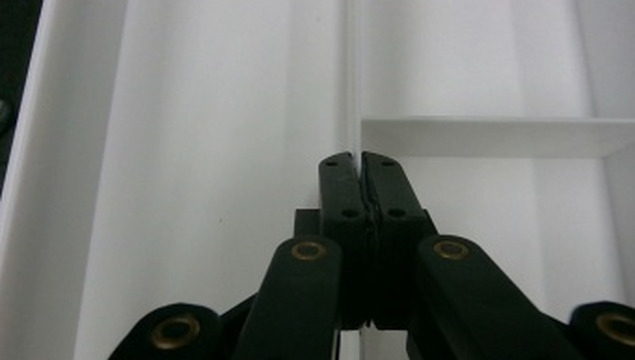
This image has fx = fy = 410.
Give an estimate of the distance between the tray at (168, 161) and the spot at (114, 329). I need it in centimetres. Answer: 7.6 centimeters
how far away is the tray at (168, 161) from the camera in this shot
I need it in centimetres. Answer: 19.1 centimeters
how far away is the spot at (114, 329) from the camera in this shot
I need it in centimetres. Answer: 16.9 centimeters
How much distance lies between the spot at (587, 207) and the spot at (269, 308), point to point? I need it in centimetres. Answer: 17.5 centimeters
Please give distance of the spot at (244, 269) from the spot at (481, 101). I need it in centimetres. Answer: 13.6 centimeters
